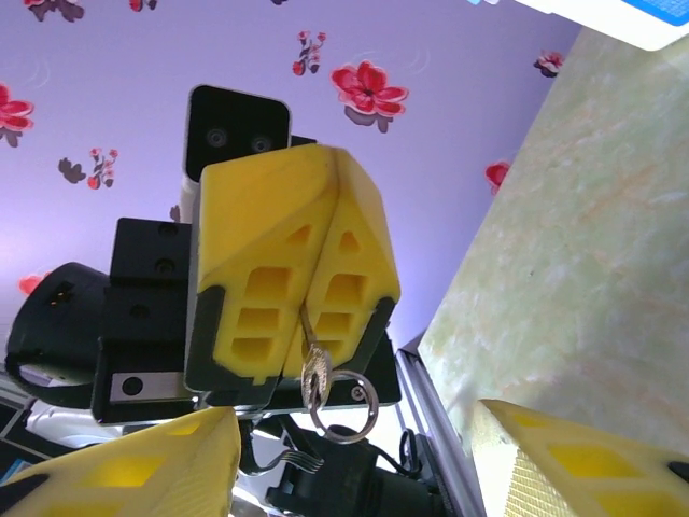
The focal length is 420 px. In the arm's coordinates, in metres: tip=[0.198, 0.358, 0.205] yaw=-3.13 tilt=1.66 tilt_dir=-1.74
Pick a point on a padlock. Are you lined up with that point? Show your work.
Padlock: pixel (314, 373)
Spot straight below the gripper: right of the picture
Error right in the picture ≈ -0.004 m
Error up in the picture ≈ 0.022 m
Picture right, in the arm's axes = (cos(yaw), sin(yaw)) = (cos(-3.13), sin(-3.13)) = (-1.000, -0.012)
Picture up, in the arm's axes = (-sin(yaw), cos(yaw)) = (0.012, -1.000)
Move = error right × picture right + error up × picture up = -0.004 × (-1.000, -0.012) + 0.022 × (0.012, -1.000) = (0.004, -0.022) m
New position = tip + move = (0.198, 0.358) + (0.004, -0.022) = (0.202, 0.336) m
Length of the move = √(0.004² + (-0.022)²) = 0.022 m
Lined up (within 0.02 m)? 0.022 ≥ 0.02, so no
